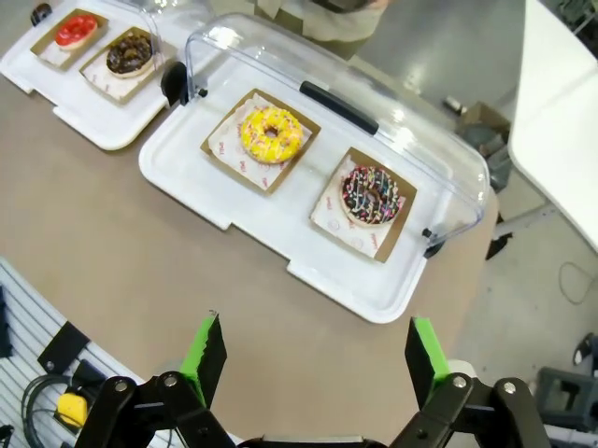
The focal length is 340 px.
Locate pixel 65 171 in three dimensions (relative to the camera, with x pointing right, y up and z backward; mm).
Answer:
(-384, 100, -457)

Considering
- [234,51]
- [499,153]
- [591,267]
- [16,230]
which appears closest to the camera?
[234,51]

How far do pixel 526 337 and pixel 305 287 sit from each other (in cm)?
168.8

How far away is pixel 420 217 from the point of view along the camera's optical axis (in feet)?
1.786

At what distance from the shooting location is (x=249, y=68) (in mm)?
551

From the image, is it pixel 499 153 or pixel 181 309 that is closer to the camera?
pixel 181 309

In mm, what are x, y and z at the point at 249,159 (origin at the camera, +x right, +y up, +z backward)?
(-78, 114, -514)

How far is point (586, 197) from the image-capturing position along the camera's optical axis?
0.721m

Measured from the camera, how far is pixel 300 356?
46.5cm

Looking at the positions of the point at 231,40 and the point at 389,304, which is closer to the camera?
the point at 231,40

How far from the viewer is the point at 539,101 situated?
2.535 feet

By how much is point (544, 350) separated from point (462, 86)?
67.67 inches

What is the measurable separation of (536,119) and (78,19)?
3.771 feet

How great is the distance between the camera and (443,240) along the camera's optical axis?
456 millimetres

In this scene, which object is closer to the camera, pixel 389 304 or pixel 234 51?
pixel 234 51

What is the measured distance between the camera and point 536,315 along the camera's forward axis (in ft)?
5.124

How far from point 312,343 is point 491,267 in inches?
57.59

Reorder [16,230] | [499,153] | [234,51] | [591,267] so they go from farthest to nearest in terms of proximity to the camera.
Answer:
[591,267] → [499,153] → [16,230] → [234,51]

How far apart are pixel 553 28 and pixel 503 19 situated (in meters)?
1.861

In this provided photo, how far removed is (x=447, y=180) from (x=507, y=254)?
1.582 metres

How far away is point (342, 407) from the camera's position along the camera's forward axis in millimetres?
456

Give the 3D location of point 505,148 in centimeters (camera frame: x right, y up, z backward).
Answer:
(81.5, 33.1, -114.3)

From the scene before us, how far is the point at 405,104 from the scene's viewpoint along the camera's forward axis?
1.254ft
